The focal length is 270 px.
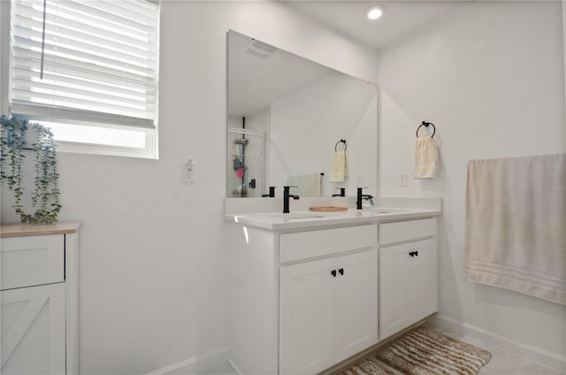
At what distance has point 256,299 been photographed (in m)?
1.43

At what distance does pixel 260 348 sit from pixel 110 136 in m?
1.38

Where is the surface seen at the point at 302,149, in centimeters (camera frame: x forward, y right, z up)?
(210, 16, 29)

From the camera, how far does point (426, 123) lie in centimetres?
221

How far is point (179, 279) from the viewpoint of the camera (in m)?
1.54

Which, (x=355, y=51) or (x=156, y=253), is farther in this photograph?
(x=355, y=51)

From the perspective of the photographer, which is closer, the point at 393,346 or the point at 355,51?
the point at 393,346

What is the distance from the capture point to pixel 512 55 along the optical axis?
1.79 metres

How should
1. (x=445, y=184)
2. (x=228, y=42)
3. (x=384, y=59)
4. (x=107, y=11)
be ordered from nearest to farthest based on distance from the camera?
(x=107, y=11), (x=228, y=42), (x=445, y=184), (x=384, y=59)

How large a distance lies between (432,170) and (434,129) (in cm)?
35

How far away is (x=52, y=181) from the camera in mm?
1245

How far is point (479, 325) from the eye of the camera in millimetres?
1926

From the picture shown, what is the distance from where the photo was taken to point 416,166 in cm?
220

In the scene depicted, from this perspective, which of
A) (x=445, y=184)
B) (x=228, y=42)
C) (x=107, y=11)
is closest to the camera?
(x=107, y=11)

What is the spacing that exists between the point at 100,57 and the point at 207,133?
645 mm

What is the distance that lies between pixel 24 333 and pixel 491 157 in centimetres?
264

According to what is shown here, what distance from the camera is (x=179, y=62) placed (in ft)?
5.15

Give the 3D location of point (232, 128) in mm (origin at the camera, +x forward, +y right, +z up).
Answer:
(1738, -328, 380)

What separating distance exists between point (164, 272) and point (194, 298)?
239mm

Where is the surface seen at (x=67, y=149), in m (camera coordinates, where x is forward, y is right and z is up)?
(1.33, -1.06, 0.19)

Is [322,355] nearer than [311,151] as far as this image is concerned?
Yes

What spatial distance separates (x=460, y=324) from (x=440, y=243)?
1.95 ft

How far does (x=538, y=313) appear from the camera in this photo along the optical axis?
5.51ft
